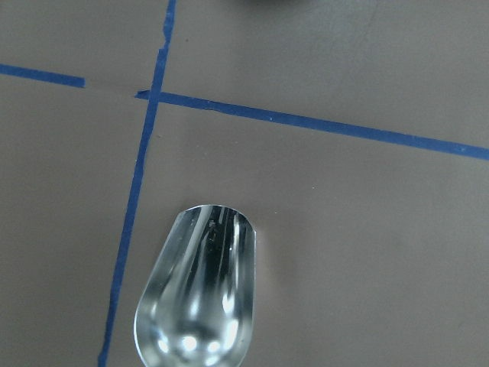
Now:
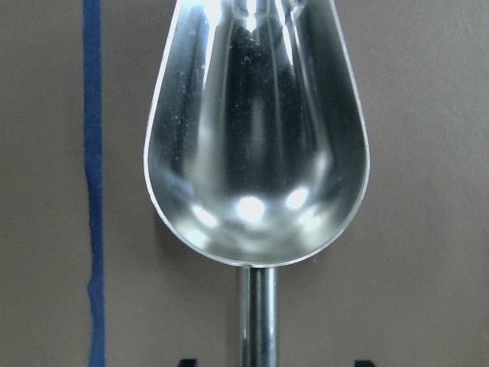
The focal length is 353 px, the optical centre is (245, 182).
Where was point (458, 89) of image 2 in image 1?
[336, 294]
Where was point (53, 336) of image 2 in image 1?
out of view
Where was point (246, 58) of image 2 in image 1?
[207, 255]
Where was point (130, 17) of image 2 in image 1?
[152, 212]
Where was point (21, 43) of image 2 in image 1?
[91, 214]
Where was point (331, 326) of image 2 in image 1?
out of view
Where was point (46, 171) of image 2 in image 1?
[90, 287]
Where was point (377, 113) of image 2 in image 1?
[283, 298]
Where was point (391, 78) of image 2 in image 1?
[295, 278]
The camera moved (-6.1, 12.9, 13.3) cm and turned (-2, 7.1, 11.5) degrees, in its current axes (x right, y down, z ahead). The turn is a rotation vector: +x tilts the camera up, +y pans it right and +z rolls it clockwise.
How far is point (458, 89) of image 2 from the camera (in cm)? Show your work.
Same point in image 1: (336, 294)
Lens distortion: small
With the camera's turn undone = (336, 294) rotated by (2, -7.1, -11.5) degrees = (309, 263)
Disparity in y = 263 - 89 = 174 px
Pixels from centre = 263 - 182 = 81 px
Depth = (focal length * move down - pixels from centre * move ahead) / disparity = (353 * 12.9 - 81 * 13.3) / 174 = (4553.7 - 1077.3) / 174 = 3476.4 / 174 = 20.0 cm
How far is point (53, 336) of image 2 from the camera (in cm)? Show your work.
Same point in image 1: out of view, so can't triangulate
Depth by eye ~ 19.5 cm
